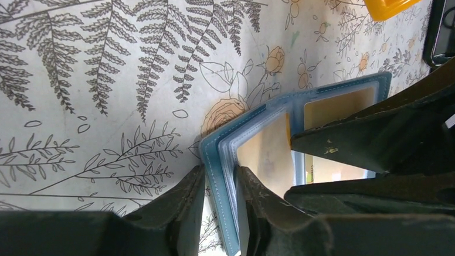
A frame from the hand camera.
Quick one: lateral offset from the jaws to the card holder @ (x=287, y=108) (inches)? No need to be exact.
right by 2
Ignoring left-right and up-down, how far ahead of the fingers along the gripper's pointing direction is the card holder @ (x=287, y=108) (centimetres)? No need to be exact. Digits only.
5
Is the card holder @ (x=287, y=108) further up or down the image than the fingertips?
up
